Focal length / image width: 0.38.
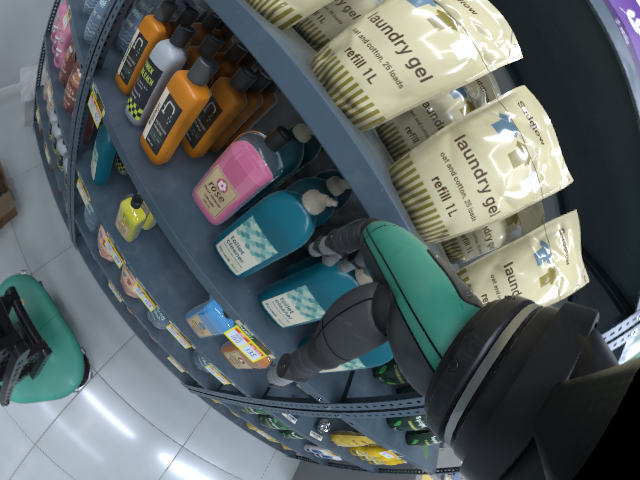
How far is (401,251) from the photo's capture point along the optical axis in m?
0.103

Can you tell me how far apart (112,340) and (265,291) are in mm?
1116

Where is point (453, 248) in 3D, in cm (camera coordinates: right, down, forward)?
(25.2, 1.6, 41.1)

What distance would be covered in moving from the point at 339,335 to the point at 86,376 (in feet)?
4.057

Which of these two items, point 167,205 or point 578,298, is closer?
point 167,205

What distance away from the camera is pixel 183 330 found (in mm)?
590

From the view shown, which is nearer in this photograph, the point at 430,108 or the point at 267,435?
the point at 430,108

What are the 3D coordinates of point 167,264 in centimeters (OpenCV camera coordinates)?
(-46.2, 7.4, 63.2)

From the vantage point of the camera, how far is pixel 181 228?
0.389 meters

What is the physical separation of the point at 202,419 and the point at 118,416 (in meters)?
0.496

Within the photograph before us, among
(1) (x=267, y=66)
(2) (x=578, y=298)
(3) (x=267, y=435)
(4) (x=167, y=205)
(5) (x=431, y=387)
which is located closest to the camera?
(5) (x=431, y=387)

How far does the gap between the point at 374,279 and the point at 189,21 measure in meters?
0.574

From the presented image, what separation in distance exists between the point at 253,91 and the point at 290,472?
213.4cm

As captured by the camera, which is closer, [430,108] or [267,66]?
[267,66]

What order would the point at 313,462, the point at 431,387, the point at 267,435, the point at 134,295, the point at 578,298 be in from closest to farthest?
the point at 431,387, the point at 578,298, the point at 134,295, the point at 267,435, the point at 313,462

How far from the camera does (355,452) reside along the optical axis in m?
0.806

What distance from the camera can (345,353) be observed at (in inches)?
4.04

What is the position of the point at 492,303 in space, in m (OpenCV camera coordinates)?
(0.058, 0.021, 0.065)

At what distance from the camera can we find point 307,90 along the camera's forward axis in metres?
0.201

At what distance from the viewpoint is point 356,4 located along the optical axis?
9.82 inches

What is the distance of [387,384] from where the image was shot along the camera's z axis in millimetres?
656

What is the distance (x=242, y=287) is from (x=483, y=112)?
47.6 centimetres

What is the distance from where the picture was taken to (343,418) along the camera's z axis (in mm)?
511
